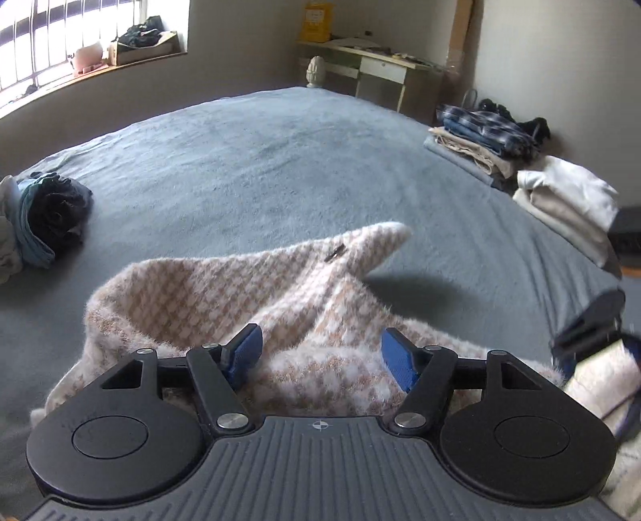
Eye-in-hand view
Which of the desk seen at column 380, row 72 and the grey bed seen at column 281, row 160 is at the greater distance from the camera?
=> The desk
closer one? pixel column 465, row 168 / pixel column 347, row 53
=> Pixel column 465, row 168
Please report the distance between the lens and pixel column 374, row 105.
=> ~99.9cm
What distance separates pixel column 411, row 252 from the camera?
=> ~41.2cm
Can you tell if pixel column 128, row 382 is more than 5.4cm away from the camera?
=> Yes
